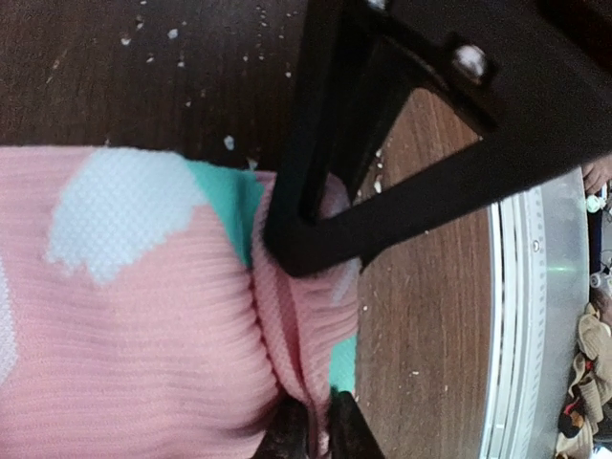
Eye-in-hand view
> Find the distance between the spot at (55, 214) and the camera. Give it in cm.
5.4 centimeters
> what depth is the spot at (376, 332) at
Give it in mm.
119 millimeters
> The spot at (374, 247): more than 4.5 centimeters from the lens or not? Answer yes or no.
Yes
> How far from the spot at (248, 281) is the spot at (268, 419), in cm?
4.0 centimeters
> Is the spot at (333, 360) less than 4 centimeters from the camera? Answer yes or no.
No
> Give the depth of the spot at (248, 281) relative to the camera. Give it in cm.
7.8 centimeters
